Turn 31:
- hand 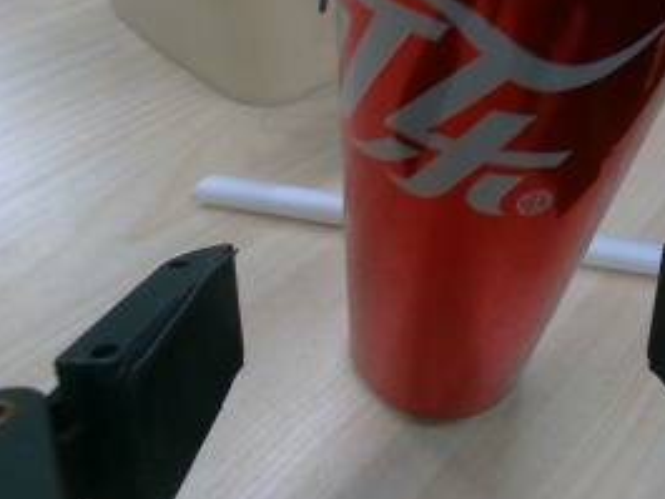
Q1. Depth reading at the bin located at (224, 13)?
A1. 8.8 inches

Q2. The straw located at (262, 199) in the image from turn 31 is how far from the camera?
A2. 8.3 inches

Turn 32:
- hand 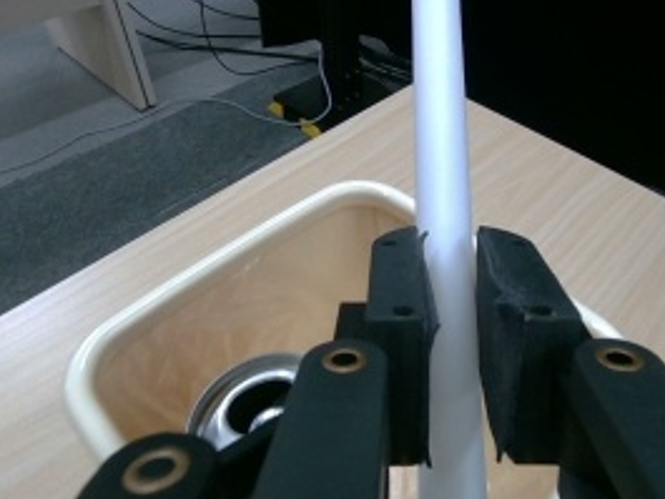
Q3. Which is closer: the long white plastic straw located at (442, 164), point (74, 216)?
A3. the long white plastic straw located at (442, 164)

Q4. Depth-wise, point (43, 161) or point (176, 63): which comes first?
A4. point (43, 161)

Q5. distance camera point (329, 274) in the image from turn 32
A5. 10.9 inches

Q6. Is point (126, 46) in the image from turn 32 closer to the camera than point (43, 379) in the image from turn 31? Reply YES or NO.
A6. NO

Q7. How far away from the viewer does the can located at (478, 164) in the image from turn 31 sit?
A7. 3.3 inches

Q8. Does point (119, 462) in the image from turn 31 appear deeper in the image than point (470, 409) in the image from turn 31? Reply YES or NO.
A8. NO

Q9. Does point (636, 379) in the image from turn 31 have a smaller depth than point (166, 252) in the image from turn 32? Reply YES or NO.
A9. YES

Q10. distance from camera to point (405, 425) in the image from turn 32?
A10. 3.1 inches

